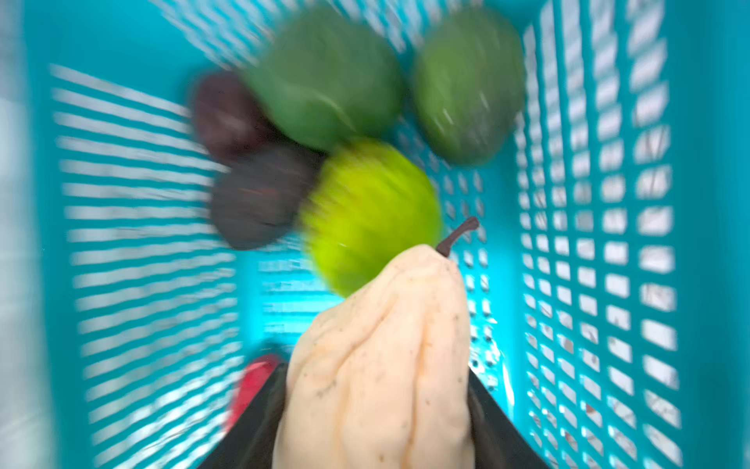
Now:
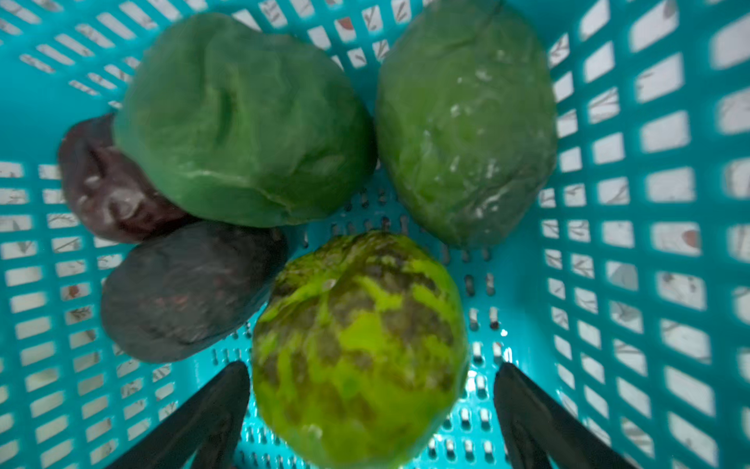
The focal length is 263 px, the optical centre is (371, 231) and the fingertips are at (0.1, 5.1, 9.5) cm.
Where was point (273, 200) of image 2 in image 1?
[342, 120]
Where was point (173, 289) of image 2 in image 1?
[268, 183]
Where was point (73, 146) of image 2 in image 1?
[209, 88]
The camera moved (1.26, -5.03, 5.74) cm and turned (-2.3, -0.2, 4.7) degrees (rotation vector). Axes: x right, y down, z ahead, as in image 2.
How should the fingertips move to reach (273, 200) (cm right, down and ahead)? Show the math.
In image 1: (342, 120)
Lens distortion: small, but non-square pixels can throw off triangulation
Estimated depth ≈ 8.7 cm
Right of the camera = (x - centre x) * depth / focal length = (273 - 371) * 8.7 / 263 = -3.2 cm
Down from the camera = (y - centre y) * depth / focal length = (200 - 231) * 8.7 / 263 = -1.0 cm
Offset = (right, down, depth) - fingertips = (-3.2, -1.0, 8.7) - (0.1, 5.1, 9.5) = (-3.3, -6.1, -0.8) cm
Between the fingers? no
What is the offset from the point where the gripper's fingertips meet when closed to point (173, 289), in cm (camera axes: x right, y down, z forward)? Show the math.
In image 1: (268, 183)
Lens distortion: small, but non-square pixels can throw off triangulation
Estimated depth ≈ 10.5 cm
Right of the camera = (x - centre x) * depth / focal length = (173 - 371) * 10.5 / 263 = -7.9 cm
Down from the camera = (y - centre y) * depth / focal length = (289 - 231) * 10.5 / 263 = 2.3 cm
Offset = (right, down, depth) - fingertips = (-7.9, 2.3, 10.5) - (0.1, 5.1, 9.5) = (-8.0, -2.8, 1.0) cm
Between the fingers? no
